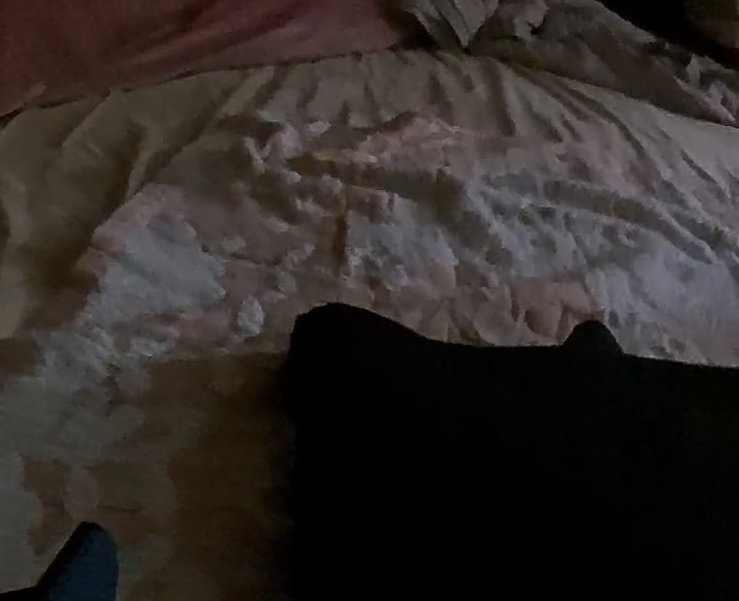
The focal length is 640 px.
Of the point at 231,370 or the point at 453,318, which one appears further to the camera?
the point at 453,318

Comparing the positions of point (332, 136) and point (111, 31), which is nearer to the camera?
point (332, 136)

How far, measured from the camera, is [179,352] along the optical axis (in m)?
0.292

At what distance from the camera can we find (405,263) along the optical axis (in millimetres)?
391

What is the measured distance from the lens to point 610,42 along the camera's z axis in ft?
2.991

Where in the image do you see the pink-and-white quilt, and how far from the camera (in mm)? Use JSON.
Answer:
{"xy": [535, 198], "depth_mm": 499}

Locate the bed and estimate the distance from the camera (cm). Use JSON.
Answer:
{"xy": [431, 209], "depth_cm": 45.6}

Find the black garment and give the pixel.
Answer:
[628, 591]

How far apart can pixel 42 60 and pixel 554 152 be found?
0.559 metres

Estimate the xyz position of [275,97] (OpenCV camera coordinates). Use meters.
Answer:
(-0.098, -0.219, 0.652)

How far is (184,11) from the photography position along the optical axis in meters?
0.724

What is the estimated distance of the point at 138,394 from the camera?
270mm

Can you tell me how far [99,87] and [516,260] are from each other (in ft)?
1.671

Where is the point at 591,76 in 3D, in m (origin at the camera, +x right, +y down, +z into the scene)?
(0.341, -0.346, 0.891)

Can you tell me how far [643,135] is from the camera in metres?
0.734

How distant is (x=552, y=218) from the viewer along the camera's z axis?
47.1 centimetres

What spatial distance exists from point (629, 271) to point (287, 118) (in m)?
0.347

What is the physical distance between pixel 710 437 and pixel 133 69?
0.672m

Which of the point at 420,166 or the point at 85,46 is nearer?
the point at 420,166

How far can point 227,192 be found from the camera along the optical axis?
44.9cm
